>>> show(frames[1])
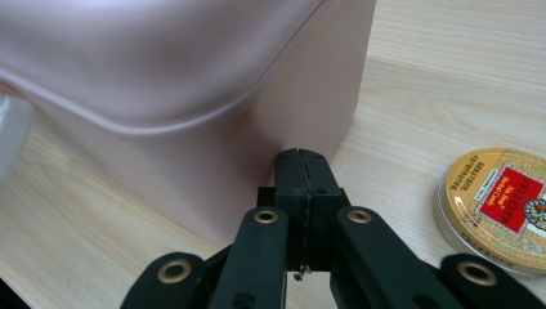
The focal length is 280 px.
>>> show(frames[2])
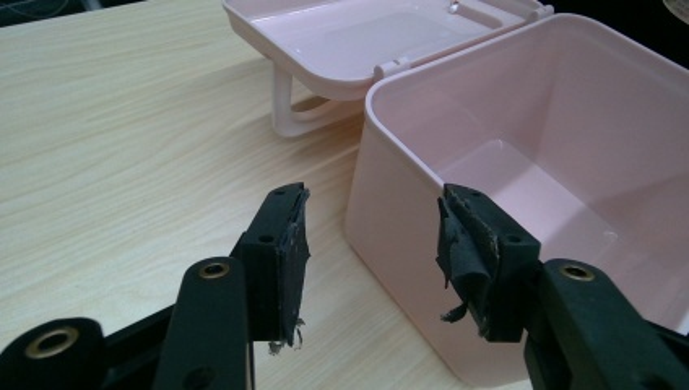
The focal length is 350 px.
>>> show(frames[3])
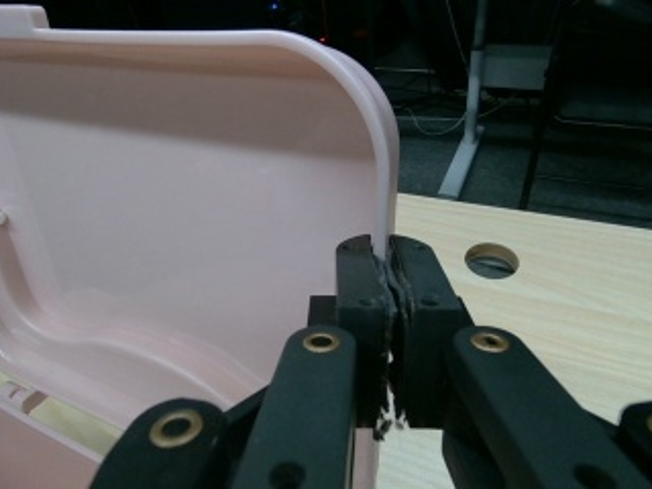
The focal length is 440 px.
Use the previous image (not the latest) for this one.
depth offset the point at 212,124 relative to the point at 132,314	4 inches
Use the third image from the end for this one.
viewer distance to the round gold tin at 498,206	6 inches
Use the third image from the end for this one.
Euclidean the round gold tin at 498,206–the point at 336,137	4 inches
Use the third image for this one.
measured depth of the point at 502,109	72 inches
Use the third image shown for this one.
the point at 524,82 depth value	58 inches
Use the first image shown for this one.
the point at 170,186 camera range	4 inches
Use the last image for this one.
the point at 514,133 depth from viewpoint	69 inches
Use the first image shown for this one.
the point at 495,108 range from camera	8 inches
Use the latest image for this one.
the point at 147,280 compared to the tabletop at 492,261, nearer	the point at 147,280
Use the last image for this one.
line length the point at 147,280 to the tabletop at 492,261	13 inches
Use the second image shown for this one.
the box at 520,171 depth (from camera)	13 inches
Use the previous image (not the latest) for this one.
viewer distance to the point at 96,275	9 inches
